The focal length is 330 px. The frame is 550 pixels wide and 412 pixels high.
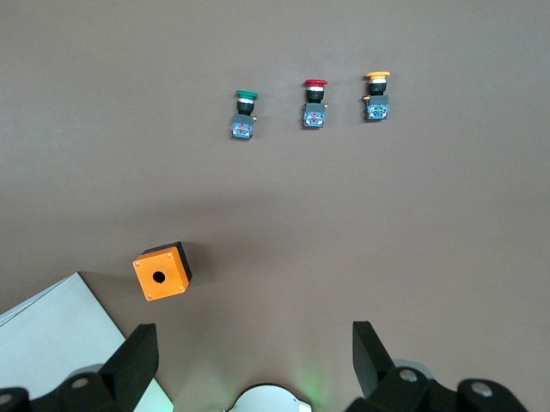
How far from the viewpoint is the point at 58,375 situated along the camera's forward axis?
480 millimetres

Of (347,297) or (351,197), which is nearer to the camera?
(351,197)

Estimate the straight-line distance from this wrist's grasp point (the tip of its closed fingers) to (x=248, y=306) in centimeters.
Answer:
51.5

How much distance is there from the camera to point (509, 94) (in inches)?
22.87

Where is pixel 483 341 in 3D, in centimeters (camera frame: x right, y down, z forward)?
(43.0, 27.9, 68.6)

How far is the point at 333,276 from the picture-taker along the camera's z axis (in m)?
0.649

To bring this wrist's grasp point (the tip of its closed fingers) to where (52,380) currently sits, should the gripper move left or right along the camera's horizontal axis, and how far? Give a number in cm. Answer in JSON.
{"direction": "left", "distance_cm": 30.7}

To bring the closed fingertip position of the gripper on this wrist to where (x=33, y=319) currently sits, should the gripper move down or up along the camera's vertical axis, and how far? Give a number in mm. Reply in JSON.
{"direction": "down", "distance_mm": 107}

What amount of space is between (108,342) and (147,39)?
0.542 metres

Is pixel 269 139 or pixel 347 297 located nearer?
pixel 269 139

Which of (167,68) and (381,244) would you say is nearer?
(167,68)

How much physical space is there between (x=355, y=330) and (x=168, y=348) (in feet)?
2.068

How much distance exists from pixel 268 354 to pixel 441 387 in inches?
24.90

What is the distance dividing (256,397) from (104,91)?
65.0 cm

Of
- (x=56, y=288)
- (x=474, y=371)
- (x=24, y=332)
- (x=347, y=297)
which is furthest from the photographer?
(x=474, y=371)

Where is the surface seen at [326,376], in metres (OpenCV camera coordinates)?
(0.103, 0.356, 0.695)

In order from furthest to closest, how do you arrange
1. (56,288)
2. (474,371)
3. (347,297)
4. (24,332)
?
(474,371), (347,297), (56,288), (24,332)

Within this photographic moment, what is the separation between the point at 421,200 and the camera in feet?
2.035

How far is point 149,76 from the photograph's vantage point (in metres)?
0.563

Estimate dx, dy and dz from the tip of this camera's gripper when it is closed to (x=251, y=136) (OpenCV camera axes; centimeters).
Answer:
(-3.4, -18.4, 42.2)

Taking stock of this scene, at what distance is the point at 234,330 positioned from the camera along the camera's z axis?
2.195ft

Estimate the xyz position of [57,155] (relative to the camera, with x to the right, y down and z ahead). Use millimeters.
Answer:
(-392, -92, 587)

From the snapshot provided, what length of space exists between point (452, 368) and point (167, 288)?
61.0cm

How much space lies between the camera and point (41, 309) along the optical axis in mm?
510

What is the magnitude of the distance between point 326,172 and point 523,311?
503 millimetres

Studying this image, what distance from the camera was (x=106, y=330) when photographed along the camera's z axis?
62.3 centimetres

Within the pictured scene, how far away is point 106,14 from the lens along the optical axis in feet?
1.774
